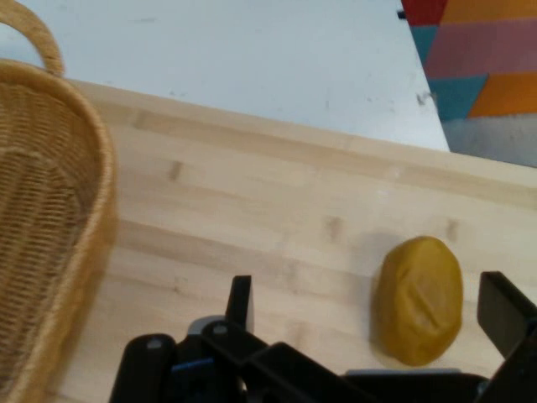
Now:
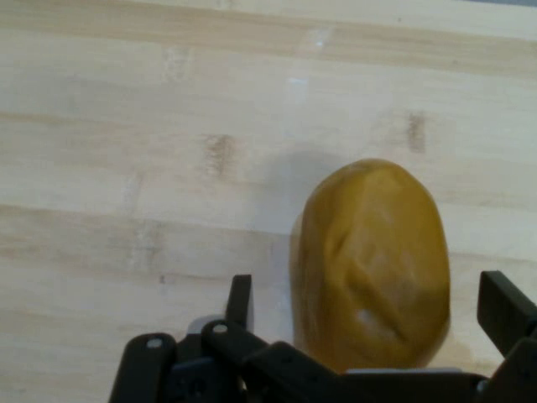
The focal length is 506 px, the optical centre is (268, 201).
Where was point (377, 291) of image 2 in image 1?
[423, 299]
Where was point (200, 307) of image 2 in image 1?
[315, 311]
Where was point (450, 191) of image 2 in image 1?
[471, 267]
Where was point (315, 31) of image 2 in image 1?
[394, 166]
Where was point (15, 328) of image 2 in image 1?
[211, 306]
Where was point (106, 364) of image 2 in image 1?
[260, 334]
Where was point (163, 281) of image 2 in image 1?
[295, 293]
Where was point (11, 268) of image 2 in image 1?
[211, 273]
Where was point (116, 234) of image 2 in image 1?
[270, 264]
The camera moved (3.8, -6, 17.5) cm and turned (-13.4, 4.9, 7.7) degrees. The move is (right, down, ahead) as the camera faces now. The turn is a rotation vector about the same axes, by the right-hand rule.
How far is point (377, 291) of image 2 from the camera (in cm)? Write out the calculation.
Same point in image 1: (423, 299)
Lens distortion: small
With the camera's turn undone = (423, 299) rotated by (13.4, -4.9, -7.7) degrees = (378, 161)
Disparity in y = 161 - 291 = -130 px
Pixels from centre = 161 - 201 = -40 px
Depth = (focal length * move down - pixels from centre * move ahead) / disparity = (506 * (-6) - (-40) * 17.5) / (-130) = (-3036 - (-700)) / (-130) = -2336 / (-130) = 18.0 cm
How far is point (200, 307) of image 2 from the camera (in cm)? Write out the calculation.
Same point in image 1: (315, 311)
Lens distortion: small
With the camera's turn undone = (315, 311) rotated by (13.4, -4.9, -7.7) degrees = (277, 187)
Disparity in y = 187 - 307 = -120 px
Pixels from centre = 187 - 201 = -14 px
Depth = (focal length * move down - pixels from centre * move ahead) / disparity = (506 * (-6) - (-14) * 17.5) / (-120) = (-3036 - (-245)) / (-120) = -2791 / (-120) = 23.3 cm
